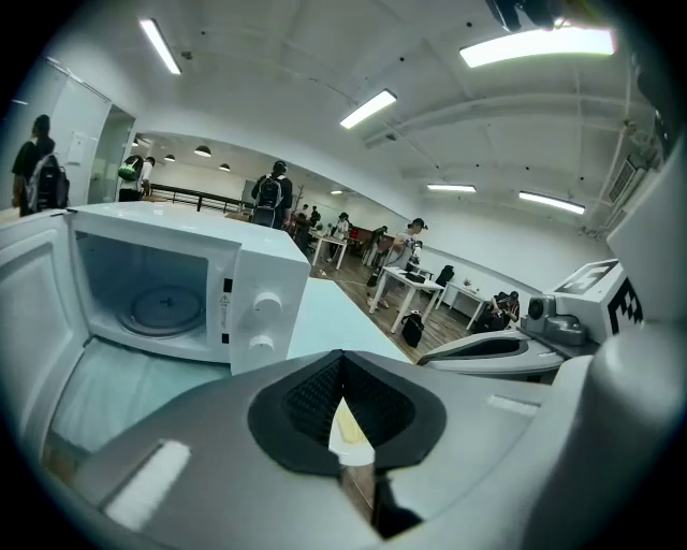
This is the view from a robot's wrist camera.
Q: does the spot at pixel (446, 153) sit closer to the lens than the spot at pixel (257, 220) does
Answer yes or no.
A: no
Q: does the spot at pixel (491, 245) sit closer to the lens than the spot at pixel (281, 313) does
Answer yes or no.
A: no
Q: does the spot at pixel (338, 279) sit closer to the lens than the spot at pixel (362, 297) does
Answer yes or no.
A: no
Q: Give the depth of the spot at pixel (281, 143) relative to the camera. Report lengths in meters.
A: 2.77 m or so.
